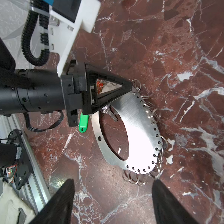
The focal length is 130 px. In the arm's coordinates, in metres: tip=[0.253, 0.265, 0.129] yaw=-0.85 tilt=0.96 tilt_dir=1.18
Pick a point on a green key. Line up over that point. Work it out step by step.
Green key: pixel (83, 123)
Where the gripper would land: (152, 173)
Offset right in the picture ≈ -0.141 m
Offset up in the picture ≈ 0.093 m
Picture right, in the arm's axes = (cos(yaw), sin(yaw)) = (cos(-0.85), sin(-0.85)) = (0.660, -0.751)
Picture up, in the arm's axes = (-sin(yaw), cos(yaw)) = (0.751, 0.660)
Move = offset right · picture right + offset up · picture up = -0.141 · (0.660, -0.751) + 0.093 · (0.751, 0.660) = (-0.023, 0.167) m
New position = tip + move = (0.253, 0.265) + (-0.023, 0.167) = (0.230, 0.432) m
Length of the move = √((-0.023)² + 0.167²) = 0.169 m
Lined up before the move (within 0.02 m)? 0.169 ≥ 0.02, so no
